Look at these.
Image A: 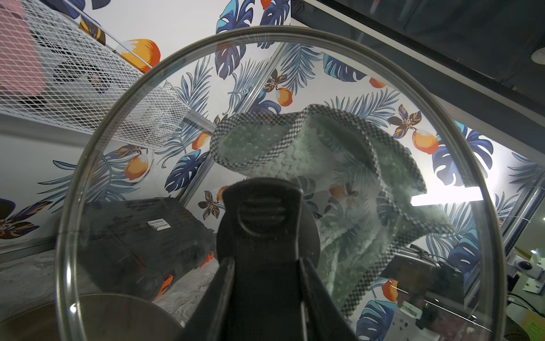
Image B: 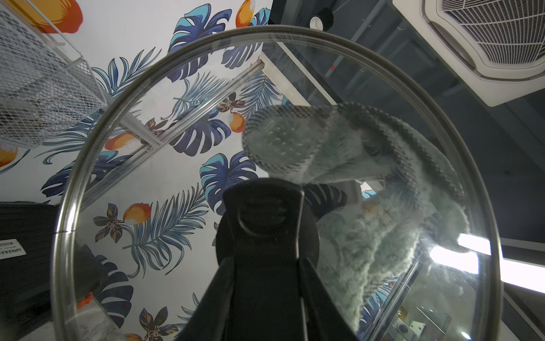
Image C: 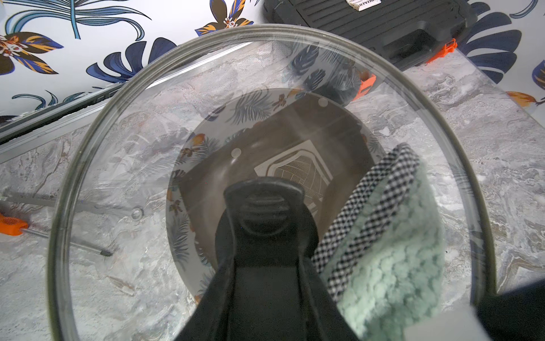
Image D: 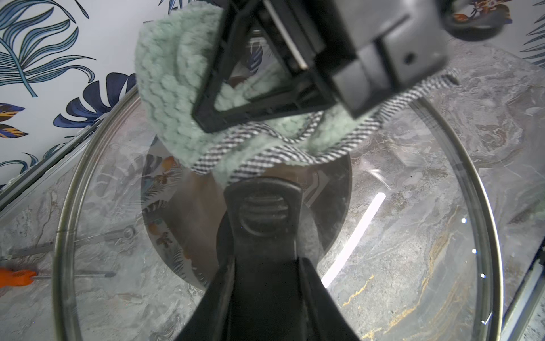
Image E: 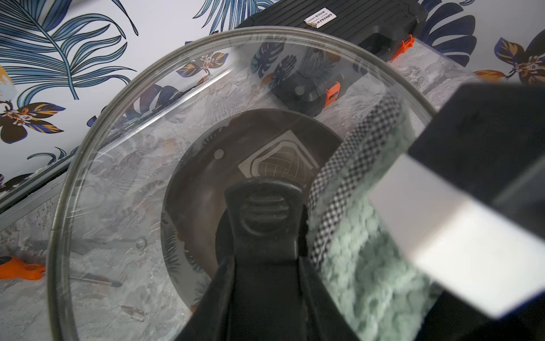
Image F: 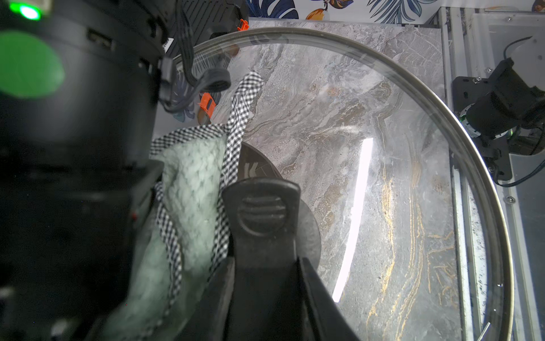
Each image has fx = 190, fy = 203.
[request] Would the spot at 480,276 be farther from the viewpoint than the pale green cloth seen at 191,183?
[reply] Yes.
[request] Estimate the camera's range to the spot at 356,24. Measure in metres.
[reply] 0.492 metres.
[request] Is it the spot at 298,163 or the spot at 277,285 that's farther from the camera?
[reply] The spot at 298,163.
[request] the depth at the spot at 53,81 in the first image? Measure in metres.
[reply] 0.290 metres.
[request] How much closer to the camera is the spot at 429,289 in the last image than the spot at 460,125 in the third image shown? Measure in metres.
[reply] 0.102 metres.
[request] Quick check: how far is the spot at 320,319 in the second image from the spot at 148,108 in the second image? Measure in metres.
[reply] 0.671 metres.
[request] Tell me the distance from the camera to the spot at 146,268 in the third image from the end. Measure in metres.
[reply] 0.329 metres.
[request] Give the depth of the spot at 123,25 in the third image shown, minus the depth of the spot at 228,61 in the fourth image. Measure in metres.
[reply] 0.235 metres.
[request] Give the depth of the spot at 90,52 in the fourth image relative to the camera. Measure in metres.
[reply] 0.363 metres.
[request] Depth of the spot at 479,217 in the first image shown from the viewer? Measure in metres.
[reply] 0.118 metres.
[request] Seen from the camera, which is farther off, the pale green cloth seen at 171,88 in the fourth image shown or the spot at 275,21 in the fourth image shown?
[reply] The pale green cloth seen at 171,88 in the fourth image shown.
